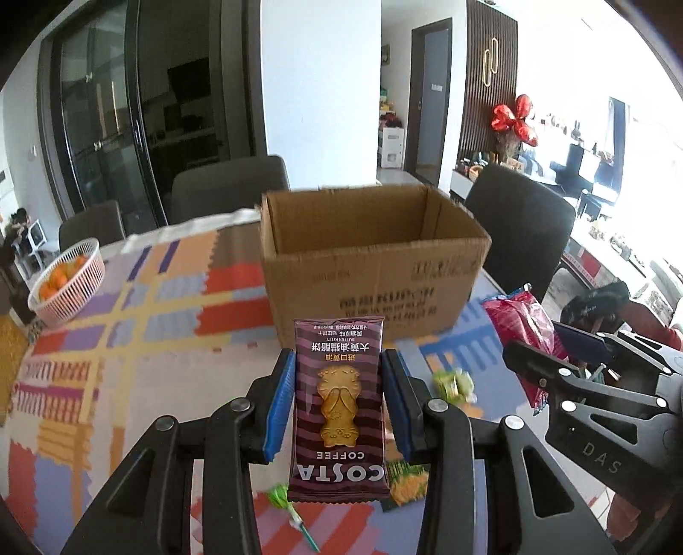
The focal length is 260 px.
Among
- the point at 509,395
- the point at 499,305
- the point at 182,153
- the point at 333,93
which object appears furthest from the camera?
the point at 182,153

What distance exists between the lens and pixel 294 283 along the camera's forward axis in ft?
0.748

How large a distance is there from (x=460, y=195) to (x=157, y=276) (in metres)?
2.502

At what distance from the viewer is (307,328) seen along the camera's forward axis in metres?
0.128

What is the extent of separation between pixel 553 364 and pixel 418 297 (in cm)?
17.9

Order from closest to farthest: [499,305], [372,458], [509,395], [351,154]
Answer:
[372,458]
[499,305]
[509,395]
[351,154]

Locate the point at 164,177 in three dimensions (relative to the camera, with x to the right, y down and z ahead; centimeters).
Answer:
(-223.9, -146.3, 261.9)

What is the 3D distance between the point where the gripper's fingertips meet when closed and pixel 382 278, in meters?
0.129

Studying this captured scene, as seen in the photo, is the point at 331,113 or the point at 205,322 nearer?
the point at 205,322

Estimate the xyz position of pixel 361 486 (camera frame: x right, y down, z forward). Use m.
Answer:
(0.010, 0.080, 0.084)

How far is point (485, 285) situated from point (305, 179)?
119.4cm

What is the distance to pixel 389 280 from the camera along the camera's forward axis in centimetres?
24.6

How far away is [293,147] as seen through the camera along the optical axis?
1205 millimetres

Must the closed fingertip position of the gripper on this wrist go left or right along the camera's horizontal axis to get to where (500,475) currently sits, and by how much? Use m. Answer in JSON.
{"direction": "right", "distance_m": 0.046}

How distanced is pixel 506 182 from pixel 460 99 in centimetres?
195.1

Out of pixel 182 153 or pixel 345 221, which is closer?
pixel 345 221

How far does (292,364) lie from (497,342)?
32.8 centimetres

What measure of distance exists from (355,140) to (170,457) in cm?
148.3

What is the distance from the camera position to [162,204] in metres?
1.321

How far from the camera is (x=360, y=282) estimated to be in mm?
241

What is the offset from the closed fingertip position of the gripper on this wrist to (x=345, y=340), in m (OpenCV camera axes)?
(0.004, -0.011, -0.007)

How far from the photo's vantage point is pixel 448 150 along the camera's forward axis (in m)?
2.248

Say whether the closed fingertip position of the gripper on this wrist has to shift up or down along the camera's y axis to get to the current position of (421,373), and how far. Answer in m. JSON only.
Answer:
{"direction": "down", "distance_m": 0.065}

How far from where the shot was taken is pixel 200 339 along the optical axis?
0.328m

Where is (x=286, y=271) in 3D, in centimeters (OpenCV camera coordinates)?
(-4.4, -1.6, 21.7)

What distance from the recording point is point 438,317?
309mm
